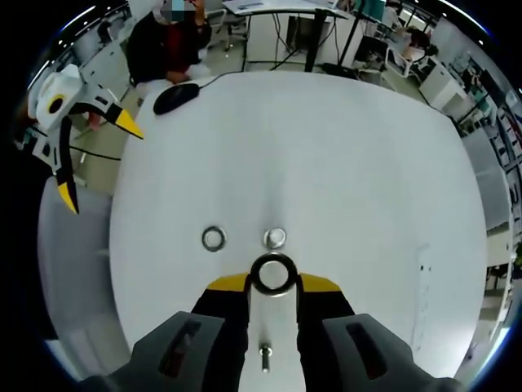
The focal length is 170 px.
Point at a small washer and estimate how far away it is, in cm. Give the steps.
Pixel: (214, 236)
Edges: (208, 227), (219, 249)
Size in pixels = √((219 - 208)² + (249 - 227)²) = 25 px
Real size ≈ 3.3 cm
Distance = focal length × real size / size in pixels = 170 × 3.3 / 25 = 22.4 cm
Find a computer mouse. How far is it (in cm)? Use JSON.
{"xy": [176, 95], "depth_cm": 27.4}
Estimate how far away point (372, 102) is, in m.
0.322
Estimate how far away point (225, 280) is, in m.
0.090
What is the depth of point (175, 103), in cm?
28.2
